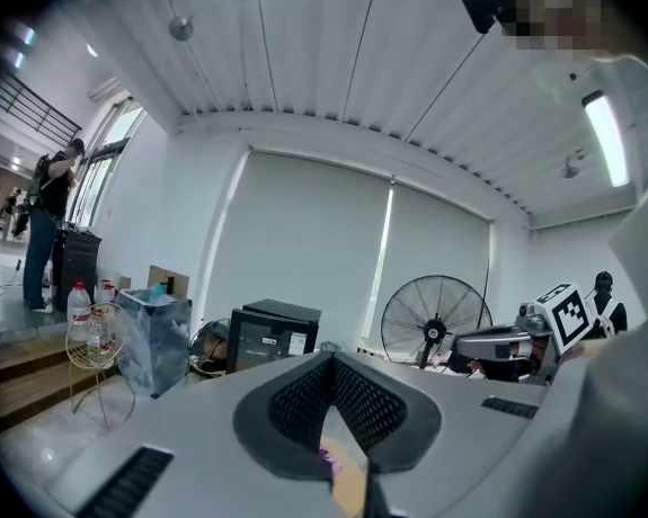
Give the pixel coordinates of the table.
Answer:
(349, 490)

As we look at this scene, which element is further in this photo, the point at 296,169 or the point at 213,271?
the point at 296,169

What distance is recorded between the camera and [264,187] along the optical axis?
1.79 m

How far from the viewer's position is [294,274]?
5.578 ft

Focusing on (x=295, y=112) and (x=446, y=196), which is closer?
(x=295, y=112)

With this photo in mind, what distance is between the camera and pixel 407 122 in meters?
1.35

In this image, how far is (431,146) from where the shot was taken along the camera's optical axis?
1551 millimetres

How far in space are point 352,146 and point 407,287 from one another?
1537 millimetres

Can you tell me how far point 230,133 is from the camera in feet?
5.44

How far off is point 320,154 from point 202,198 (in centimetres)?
137.4

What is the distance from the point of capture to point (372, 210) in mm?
1810

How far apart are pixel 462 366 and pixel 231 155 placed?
3.66 m

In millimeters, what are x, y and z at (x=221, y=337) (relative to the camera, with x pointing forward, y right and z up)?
(1179, -830, -618)

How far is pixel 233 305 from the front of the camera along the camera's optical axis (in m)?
1.62

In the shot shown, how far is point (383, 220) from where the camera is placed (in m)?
1.81

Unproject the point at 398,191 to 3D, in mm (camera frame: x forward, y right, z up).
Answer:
(1852, 877, 812)

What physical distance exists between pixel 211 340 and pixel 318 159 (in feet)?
6.89
